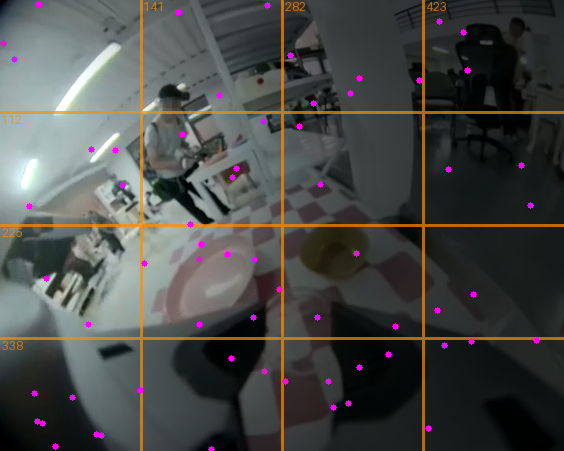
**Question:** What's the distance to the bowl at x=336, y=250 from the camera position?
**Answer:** Close to 11.4 in.

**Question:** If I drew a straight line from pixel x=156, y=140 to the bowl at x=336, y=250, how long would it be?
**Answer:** It's about 63.2 in.

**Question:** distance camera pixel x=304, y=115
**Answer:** The camera is 190.8 in from pixel x=304, y=115.

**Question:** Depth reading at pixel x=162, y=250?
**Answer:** Somewhere near 89.3 in.

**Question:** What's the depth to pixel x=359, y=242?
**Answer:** Looks like 10.0 in.

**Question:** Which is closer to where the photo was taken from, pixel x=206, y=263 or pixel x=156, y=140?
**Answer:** Pixel x=206, y=263 is nearer.

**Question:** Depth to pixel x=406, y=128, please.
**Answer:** Looks like 20.6 in.

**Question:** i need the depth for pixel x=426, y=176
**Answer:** Its depth is about 38.6 in.

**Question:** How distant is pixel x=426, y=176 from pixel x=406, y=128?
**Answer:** My estimate is 30.9 in.

